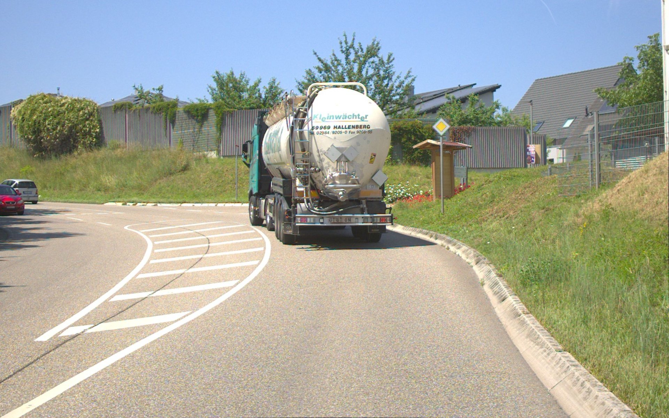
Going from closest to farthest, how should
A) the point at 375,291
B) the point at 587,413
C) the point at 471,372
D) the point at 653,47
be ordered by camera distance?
the point at 587,413, the point at 471,372, the point at 375,291, the point at 653,47

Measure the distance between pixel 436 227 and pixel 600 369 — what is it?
25.2 metres

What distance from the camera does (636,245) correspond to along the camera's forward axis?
1479 centimetres

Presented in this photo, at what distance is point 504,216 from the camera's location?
100 feet

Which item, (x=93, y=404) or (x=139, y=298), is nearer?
(x=93, y=404)

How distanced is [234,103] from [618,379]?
6980 cm

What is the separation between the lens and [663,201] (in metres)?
16.3

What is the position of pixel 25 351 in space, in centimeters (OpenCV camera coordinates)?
(-290, 138, 1127)

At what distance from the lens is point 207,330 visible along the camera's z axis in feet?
43.3

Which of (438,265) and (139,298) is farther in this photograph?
(438,265)

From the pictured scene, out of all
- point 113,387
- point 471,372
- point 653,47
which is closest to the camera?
point 113,387

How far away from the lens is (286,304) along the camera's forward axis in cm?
1608

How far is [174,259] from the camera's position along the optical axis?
25.6 metres

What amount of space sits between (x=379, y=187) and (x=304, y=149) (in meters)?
2.13

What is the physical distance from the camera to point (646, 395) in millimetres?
7682

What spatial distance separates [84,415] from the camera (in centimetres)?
817

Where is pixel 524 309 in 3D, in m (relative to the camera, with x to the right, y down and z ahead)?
(2.27, 1.22, 14.07)

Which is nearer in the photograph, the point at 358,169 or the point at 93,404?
the point at 93,404

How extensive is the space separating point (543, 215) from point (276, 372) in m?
16.1

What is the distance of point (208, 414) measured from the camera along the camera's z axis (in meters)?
8.22

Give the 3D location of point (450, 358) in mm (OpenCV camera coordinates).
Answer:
(1100, 1427, 11165)

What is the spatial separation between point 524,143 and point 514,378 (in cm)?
6640

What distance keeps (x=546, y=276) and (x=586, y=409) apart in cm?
695
